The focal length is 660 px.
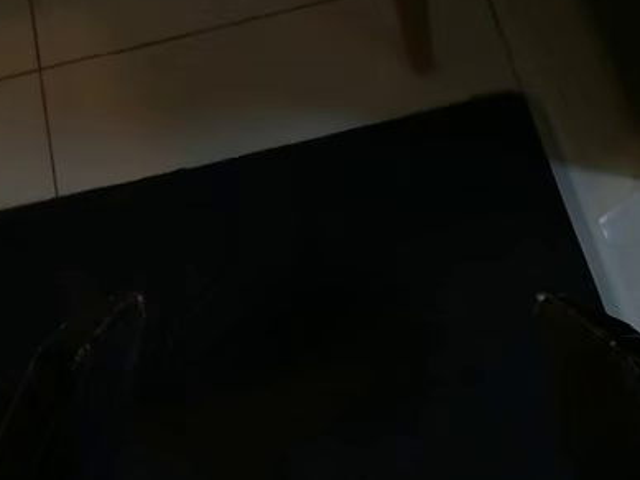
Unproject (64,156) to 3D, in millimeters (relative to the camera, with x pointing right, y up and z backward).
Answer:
(-298, 97, -758)

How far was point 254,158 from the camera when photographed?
738 millimetres

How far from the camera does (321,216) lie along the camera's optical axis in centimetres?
70.4

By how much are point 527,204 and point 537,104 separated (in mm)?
119

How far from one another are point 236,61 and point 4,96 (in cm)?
28.2

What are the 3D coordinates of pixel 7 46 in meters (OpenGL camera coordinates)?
(-0.384, 0.238, -0.791)

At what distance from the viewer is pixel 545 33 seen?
2.506ft

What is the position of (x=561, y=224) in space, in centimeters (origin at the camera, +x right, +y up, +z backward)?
(24.8, 1.6, -68.8)

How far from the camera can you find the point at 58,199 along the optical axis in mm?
734

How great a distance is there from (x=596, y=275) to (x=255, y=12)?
491 mm

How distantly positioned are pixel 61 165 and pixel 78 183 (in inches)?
1.32

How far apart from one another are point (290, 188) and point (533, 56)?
314 millimetres

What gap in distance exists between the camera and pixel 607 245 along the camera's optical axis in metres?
0.68

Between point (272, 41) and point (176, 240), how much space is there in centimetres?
27.0

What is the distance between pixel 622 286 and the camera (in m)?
0.67

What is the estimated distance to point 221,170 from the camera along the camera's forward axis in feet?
2.41

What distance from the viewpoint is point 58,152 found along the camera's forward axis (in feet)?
2.49

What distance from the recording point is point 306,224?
2.304ft
